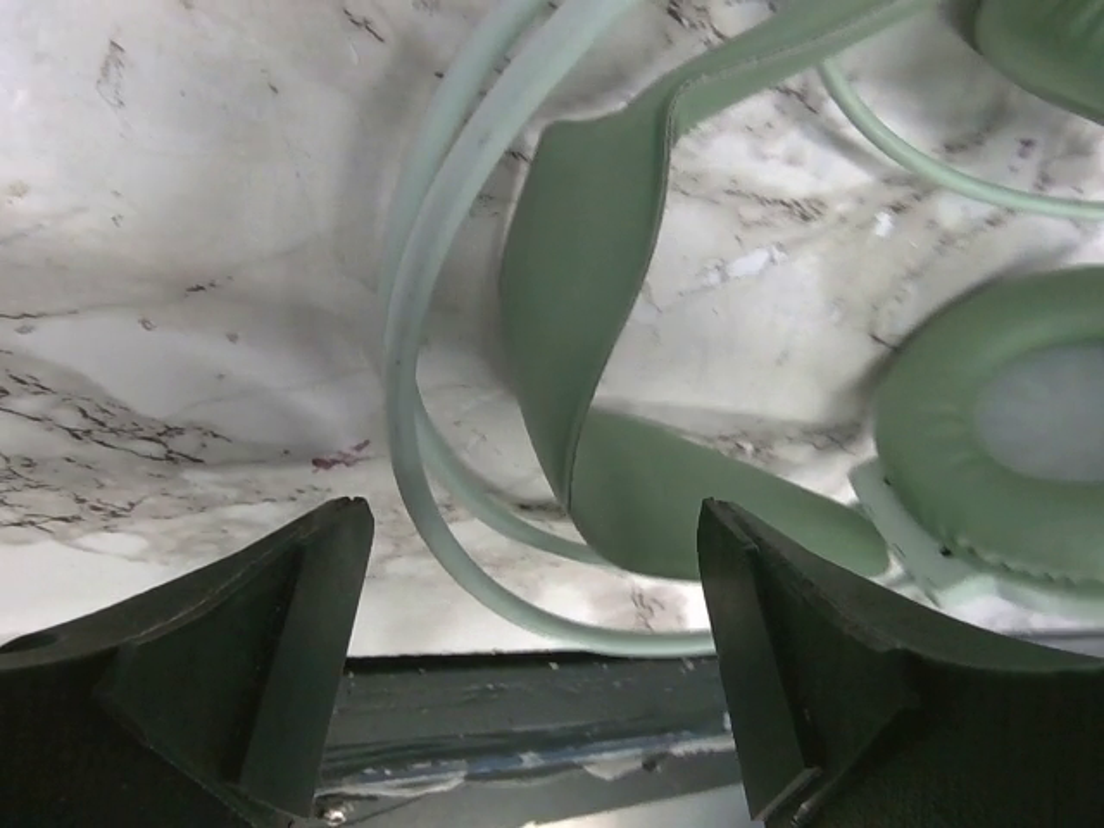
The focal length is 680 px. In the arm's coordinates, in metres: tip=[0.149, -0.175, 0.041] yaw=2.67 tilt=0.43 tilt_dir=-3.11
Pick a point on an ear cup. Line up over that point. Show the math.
Ear cup: pixel (1047, 59)
Spot straight below the gripper: (484, 424)
Error right in the picture ~ 0.117 m
Error up in the picture ~ 0.080 m
Picture right, in the arm's axes = (cos(yaw), sin(yaw)) = (cos(2.67), sin(2.67)) = (-0.891, 0.454)
Picture up, in the arm's axes = (-sin(yaw), cos(yaw)) = (-0.454, -0.891)
Move = error right * picture right + error up * picture up = 0.117 * (-0.891, 0.454) + 0.080 * (-0.454, -0.891) = (-0.141, -0.018) m
Goal = tip + move = (0.149, -0.175) + (-0.141, -0.018) = (0.008, -0.193) m
Length of the move = sqrt((-0.141)**2 + (-0.018)**2) = 0.142 m
Lined up before the move (within 0.02 m)? 0.142 >= 0.02, so no
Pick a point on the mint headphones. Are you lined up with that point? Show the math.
Mint headphones: pixel (968, 521)
Spot straight below the gripper: (484, 424)
Error right in the picture ~ 0.115 m
Error up in the picture ~ -0.025 m
Picture right, in the arm's axes = (cos(yaw), sin(yaw)) = (cos(2.67), sin(2.67)) = (-0.891, 0.454)
Picture up, in the arm's axes = (-sin(yaw), cos(yaw)) = (-0.454, -0.891)
Move = error right * picture right + error up * picture up = 0.115 * (-0.891, 0.454) + (-0.025) * (-0.454, -0.891) = (-0.091, 0.074) m
Goal = tip + move = (0.149, -0.175) + (-0.091, 0.074) = (0.058, -0.101) m
Length of the move = sqrt((-0.091)**2 + 0.074**2) = 0.117 m
Lined up (within 0.02 m)? 0.117 >= 0.02, so no
